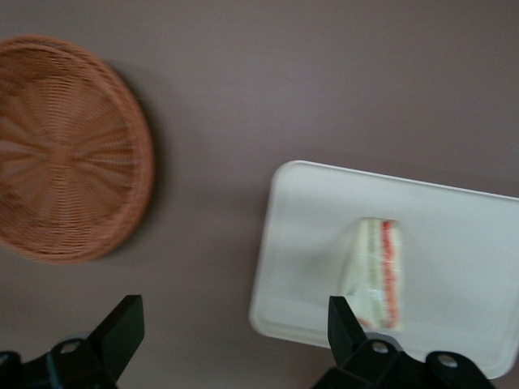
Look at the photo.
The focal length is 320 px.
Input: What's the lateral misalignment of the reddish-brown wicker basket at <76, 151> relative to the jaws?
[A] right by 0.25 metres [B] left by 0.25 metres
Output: [B]
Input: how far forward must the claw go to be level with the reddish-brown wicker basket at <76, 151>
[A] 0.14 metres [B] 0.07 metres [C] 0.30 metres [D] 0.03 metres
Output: [C]
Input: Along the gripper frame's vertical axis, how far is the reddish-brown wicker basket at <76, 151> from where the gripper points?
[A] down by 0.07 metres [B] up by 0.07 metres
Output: [B]
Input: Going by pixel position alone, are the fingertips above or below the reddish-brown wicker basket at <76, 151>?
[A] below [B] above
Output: [A]
